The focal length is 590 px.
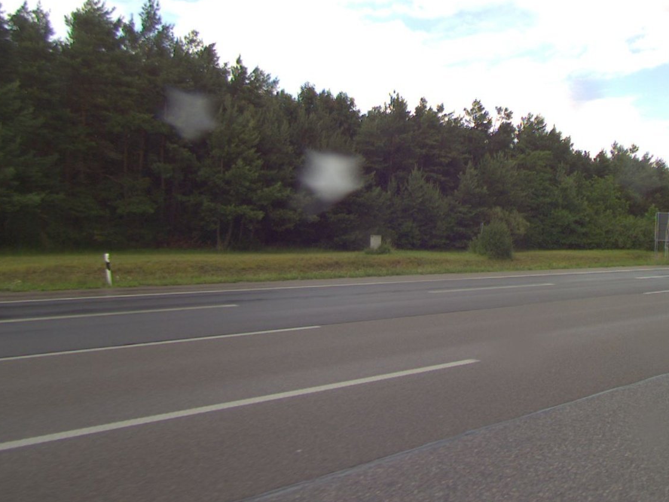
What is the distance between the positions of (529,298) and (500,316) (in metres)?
3.83

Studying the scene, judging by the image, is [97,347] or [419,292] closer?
[97,347]

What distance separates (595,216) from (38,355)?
5348 cm

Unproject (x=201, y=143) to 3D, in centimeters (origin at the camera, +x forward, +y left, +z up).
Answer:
(4126, 892, 703)

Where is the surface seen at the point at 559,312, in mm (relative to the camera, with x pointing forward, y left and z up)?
(11677, -4570, -1206)

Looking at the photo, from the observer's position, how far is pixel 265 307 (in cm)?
1306

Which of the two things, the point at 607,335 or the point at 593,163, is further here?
the point at 593,163

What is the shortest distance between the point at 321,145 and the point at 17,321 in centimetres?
3346

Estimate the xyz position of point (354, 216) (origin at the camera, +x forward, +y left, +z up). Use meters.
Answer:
(38.60, -1.38, 2.13)

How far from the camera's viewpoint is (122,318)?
11351 mm

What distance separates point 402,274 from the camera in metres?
25.1

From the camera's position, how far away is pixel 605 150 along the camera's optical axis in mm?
71181

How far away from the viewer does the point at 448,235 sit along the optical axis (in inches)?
1775

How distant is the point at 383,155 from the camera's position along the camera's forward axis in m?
49.8

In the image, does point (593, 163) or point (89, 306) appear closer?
point (89, 306)

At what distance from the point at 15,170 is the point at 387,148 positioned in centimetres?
2897

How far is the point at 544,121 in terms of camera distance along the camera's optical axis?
61265 mm

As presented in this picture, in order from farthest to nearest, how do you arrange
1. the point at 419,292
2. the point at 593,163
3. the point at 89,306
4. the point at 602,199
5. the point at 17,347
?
the point at 593,163, the point at 602,199, the point at 419,292, the point at 89,306, the point at 17,347

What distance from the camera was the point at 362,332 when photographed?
369 inches

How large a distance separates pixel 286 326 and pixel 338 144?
116 ft

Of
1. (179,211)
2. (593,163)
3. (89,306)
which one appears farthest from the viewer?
(593,163)

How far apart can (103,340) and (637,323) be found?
8733mm

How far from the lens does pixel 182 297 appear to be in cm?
1540
